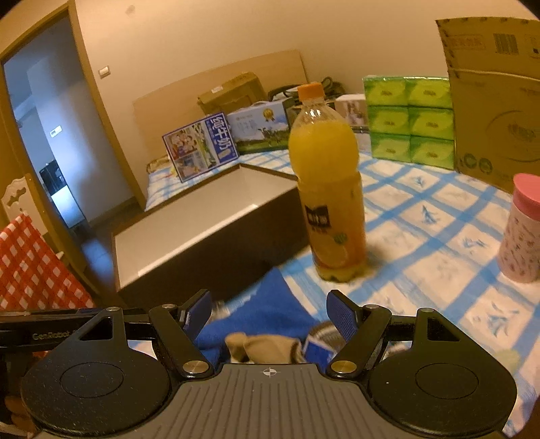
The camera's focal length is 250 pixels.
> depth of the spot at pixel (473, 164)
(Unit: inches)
18 inches.
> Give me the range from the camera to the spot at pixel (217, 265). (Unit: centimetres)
36 centimetres.
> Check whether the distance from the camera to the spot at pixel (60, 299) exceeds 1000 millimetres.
No.
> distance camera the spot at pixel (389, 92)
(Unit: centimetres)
56 centimetres.
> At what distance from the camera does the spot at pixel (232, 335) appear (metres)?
0.27 metres.
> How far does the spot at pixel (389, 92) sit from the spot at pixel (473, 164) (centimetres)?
30 centimetres.
